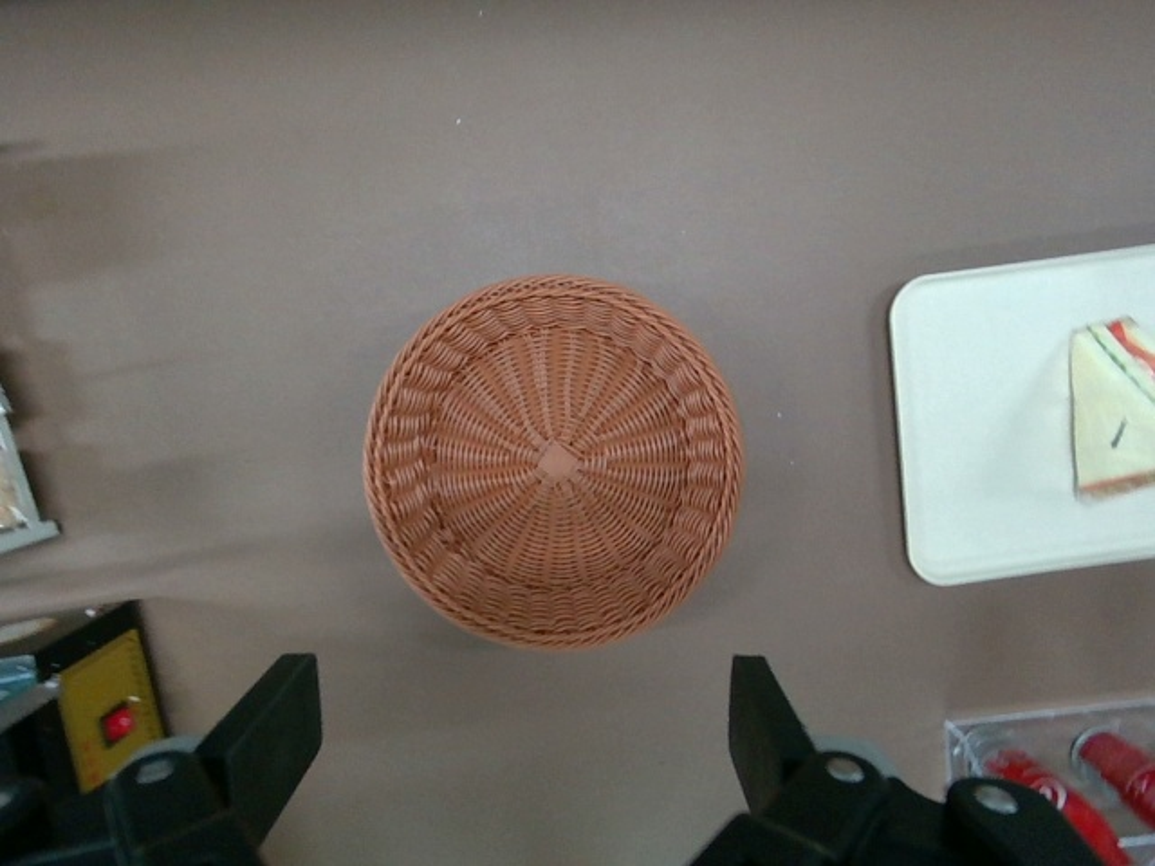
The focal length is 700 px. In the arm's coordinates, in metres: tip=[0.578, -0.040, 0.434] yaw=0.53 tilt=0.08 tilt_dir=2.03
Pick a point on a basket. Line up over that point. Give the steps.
Basket: at (553, 460)
Going straight down, the gripper lands at: (562, 461)
Offset right in the image ≈ -0.008 m
Offset up in the image ≈ 0.001 m
Image right, in the arm's axes = (cos(yaw), sin(yaw)) = (cos(0.53), sin(0.53)) = (0.863, 0.506)
Image up, in the arm's axes = (-sin(yaw), cos(yaw)) = (-0.506, 0.863)
Move = offset right × image right + offset up × image up = -0.008 × (0.863, 0.506) + 0.001 × (-0.506, 0.863) = (-0.007, -0.003) m
Goal = tip + move = (0.578, -0.040) + (-0.007, -0.003) = (0.571, -0.043) m
Distance to move = √((-0.007)² + (-0.003)²) = 0.008 m
Lined up to begin with (within 0.02 m)? 0.008 < 0.02, so yes
